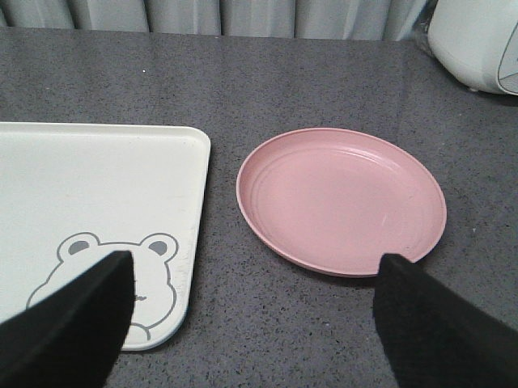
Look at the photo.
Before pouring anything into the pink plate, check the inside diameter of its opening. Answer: About 19 cm
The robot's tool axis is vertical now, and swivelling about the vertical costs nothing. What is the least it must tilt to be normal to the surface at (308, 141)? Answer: About 34 deg
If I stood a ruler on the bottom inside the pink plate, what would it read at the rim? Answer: About 2 cm
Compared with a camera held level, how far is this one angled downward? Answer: About 45 deg
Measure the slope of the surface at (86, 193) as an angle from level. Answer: About 1 deg
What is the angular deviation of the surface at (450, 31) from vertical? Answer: About 1 deg
